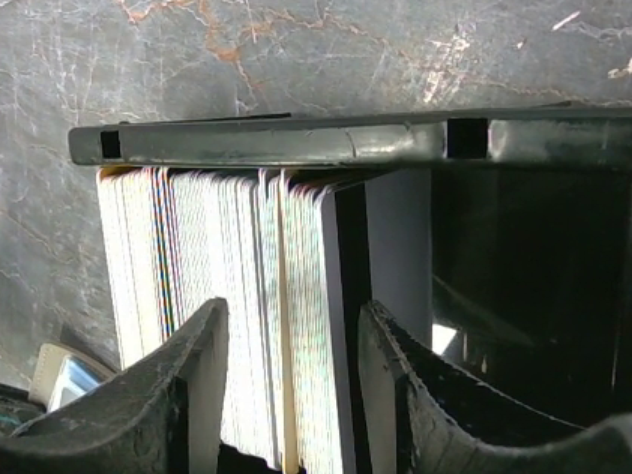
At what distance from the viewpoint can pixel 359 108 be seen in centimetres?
19.6

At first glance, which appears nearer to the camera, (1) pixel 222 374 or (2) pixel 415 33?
(1) pixel 222 374

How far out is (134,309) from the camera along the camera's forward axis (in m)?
0.192

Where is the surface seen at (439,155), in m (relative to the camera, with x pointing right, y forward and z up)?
(0.022, 0.107, 0.015)

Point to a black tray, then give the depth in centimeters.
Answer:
[391, 140], 11.2 centimeters

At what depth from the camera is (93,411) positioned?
0.080 metres

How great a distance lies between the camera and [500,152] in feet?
0.333

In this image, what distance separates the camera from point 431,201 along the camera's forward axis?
185 mm

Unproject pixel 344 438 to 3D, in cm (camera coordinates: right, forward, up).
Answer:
(0.8, 15.7, -5.4)

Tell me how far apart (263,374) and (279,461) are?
0.089 ft

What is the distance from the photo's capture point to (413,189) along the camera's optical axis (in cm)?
17.4

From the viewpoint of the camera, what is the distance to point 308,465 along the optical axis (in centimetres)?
16.4

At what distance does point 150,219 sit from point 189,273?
0.021 m

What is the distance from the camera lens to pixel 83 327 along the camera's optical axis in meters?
0.298

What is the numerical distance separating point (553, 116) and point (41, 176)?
0.853 ft

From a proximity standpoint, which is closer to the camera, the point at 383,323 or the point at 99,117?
the point at 383,323

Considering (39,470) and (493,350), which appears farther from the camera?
(493,350)

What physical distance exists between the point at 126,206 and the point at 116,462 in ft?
0.453
